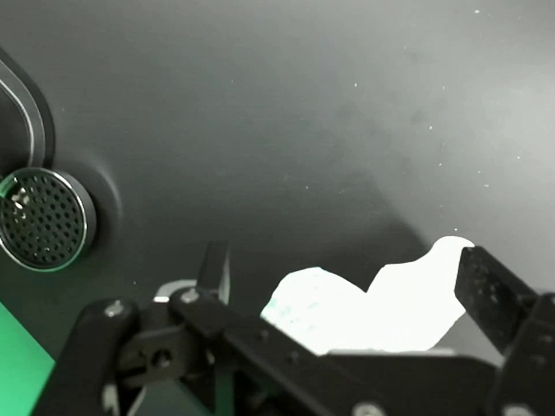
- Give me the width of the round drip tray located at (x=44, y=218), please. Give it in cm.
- 8.9 centimetres.
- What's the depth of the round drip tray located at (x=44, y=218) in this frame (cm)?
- 35.9 centimetres.
